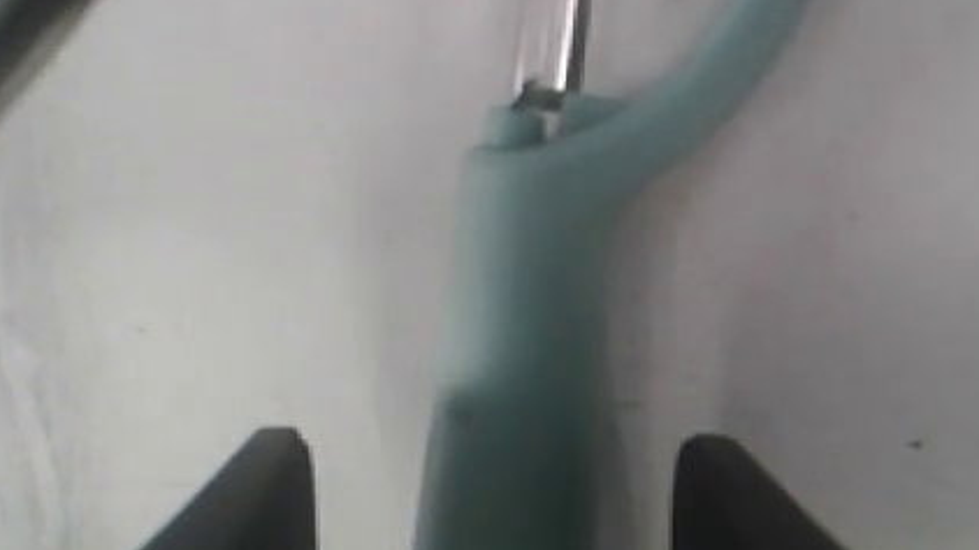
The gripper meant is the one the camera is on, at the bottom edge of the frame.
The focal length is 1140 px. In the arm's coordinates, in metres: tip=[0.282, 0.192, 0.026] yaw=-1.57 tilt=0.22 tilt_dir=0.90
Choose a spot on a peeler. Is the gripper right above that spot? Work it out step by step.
Peeler: pixel (513, 386)
Going straight down, the gripper lands at: (505, 537)
Error right in the image ~ 0.000 m
Error up in the image ~ 0.015 m
Image right, in the arm's axes = (cos(yaw), sin(yaw)) = (cos(-1.57), sin(-1.57)) = (0.001, -1.000)
Image up, in the arm's axes = (-sin(yaw), cos(yaw)) = (1.000, 0.001)
Move = error right * image right + error up * image up = 0.000 * (0.001, -1.000) + 0.015 * (1.000, 0.001) = (0.015, 0.000) m
Goal = tip + move = (0.282, 0.192) + (0.015, 0.000) = (0.297, 0.192) m
Length of the move = sqrt(0.015**2 + 0.000**2) = 0.015 m
Lined up (within 0.02 m)? 0.015 < 0.02, so yes
